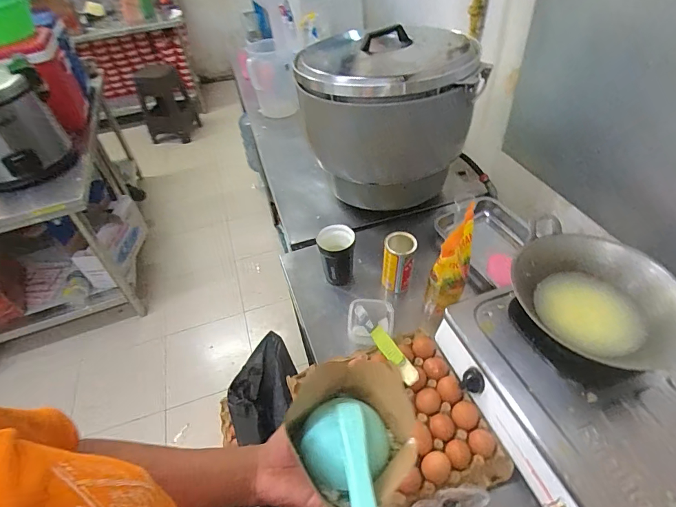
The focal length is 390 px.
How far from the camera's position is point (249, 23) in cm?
243.8

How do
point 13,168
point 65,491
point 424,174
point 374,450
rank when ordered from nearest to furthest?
point 65,491, point 374,450, point 424,174, point 13,168

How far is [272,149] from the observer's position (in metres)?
1.47

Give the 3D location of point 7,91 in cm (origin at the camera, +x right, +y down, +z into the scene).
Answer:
(-121.0, -59.4, 141.3)

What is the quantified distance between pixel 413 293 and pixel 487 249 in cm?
22.9

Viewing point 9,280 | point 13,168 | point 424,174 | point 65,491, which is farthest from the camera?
point 9,280

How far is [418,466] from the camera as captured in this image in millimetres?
640

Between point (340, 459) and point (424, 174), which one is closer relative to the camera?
point (340, 459)

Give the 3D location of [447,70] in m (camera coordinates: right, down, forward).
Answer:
(0.247, -0.411, 0.868)

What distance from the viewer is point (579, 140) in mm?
1164

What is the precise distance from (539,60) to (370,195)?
2.176 feet

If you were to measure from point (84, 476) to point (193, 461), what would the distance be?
0.21 meters

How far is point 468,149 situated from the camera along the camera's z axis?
1.46 meters

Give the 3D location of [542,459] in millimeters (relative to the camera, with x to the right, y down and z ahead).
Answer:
(319, 320, 600)

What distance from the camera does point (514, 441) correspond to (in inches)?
25.02

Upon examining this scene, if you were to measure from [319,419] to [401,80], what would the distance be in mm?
718

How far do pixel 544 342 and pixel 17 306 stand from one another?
2.18 m

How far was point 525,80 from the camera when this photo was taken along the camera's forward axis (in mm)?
1240

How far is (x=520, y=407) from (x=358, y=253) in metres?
0.58

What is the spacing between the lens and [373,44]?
960mm

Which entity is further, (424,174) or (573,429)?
(424,174)

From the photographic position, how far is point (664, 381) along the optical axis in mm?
623

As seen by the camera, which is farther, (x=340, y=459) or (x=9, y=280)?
(x=9, y=280)
